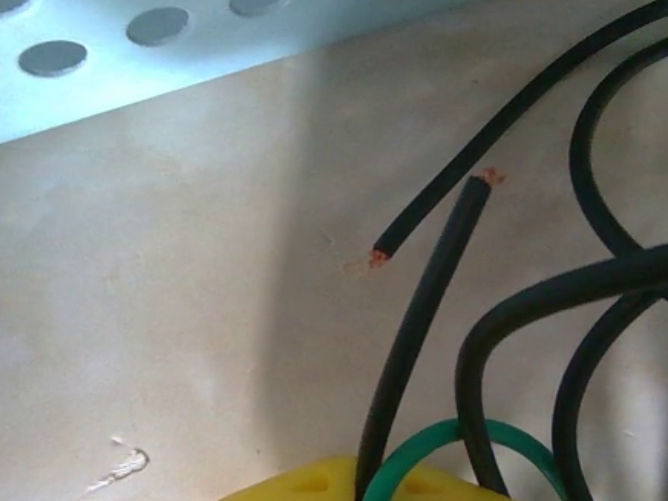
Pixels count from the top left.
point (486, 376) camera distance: 9.7 centimeters
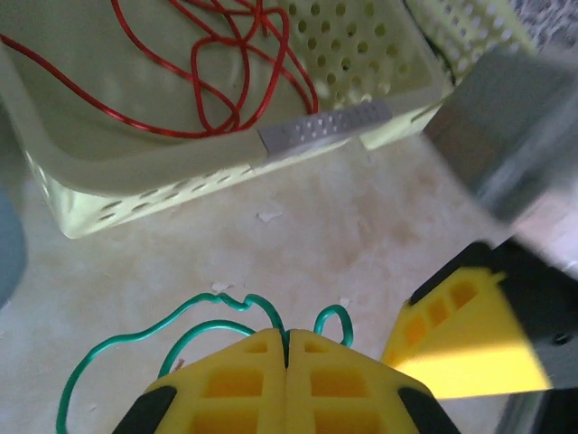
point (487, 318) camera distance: 11.2 centimeters
